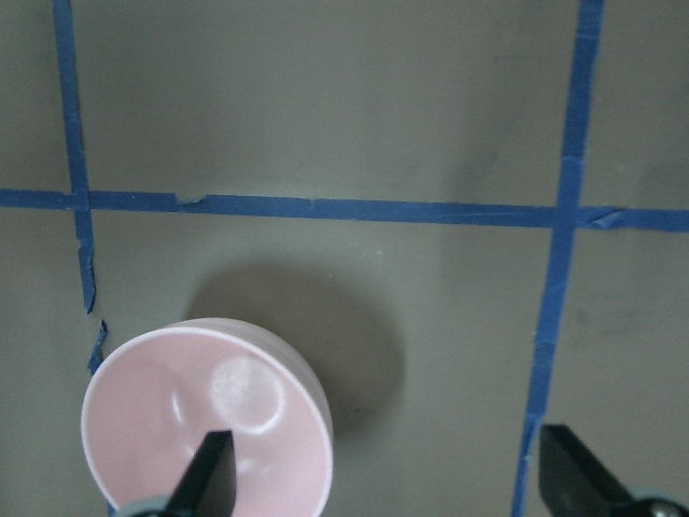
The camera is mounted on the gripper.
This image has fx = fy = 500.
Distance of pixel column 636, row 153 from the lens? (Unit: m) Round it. 0.21 m
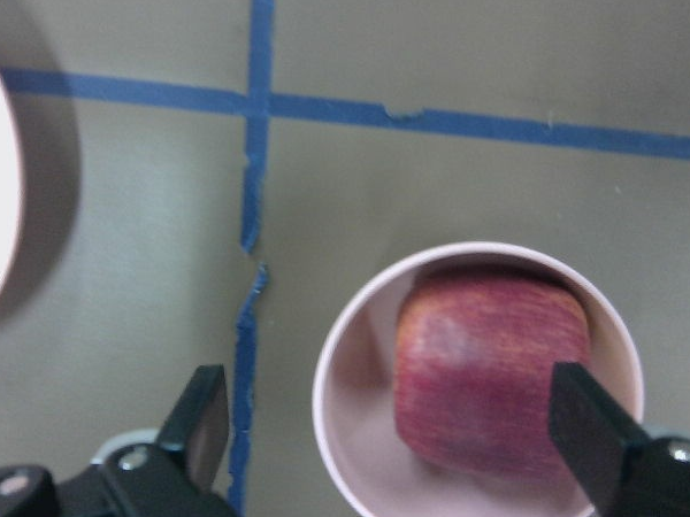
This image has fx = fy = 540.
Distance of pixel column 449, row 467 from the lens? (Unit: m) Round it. 0.19 m
